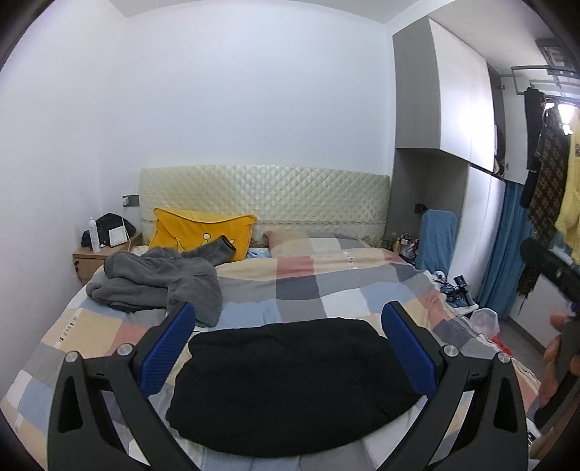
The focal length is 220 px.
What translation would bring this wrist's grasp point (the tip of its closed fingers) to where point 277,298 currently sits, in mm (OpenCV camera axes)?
(-41, 201, 721)

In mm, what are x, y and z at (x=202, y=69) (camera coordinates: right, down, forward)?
(-581, -1144, 1107)

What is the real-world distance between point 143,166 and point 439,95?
77.12 inches

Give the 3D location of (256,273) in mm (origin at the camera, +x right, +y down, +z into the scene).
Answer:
(-137, 158, 977)

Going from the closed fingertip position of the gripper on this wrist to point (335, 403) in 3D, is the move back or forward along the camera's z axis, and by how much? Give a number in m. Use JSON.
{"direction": "forward", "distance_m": 0.188}

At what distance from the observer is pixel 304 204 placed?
140.8 cm

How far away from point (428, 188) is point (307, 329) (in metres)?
1.610

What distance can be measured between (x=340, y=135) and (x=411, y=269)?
986 mm

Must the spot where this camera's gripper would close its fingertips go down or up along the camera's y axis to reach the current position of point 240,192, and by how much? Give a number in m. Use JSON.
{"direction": "up", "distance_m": 0.313}

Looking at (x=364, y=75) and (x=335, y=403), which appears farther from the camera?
(x=364, y=75)

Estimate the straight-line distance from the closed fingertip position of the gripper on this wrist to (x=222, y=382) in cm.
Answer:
33.9

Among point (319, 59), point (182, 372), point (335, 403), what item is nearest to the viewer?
point (335, 403)

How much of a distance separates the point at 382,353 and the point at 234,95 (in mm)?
1538

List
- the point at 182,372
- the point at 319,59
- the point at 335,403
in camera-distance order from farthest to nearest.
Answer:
1. the point at 319,59
2. the point at 182,372
3. the point at 335,403

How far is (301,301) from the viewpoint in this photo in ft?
2.748

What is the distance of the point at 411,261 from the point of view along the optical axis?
148.4 cm

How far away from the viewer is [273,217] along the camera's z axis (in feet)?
4.592

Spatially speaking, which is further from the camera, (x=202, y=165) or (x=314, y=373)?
(x=202, y=165)

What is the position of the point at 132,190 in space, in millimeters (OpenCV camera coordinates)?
(-1113, -340, 1286)

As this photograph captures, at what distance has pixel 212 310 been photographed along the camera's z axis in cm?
70.3

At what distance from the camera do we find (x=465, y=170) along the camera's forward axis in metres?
1.097

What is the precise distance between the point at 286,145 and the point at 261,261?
2.596 ft

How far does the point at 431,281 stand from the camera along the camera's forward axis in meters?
0.952

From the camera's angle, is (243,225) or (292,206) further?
(292,206)

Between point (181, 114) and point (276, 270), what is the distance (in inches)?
46.71

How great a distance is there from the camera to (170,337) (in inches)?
3.19

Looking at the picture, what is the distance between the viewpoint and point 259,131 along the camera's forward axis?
1.310 meters
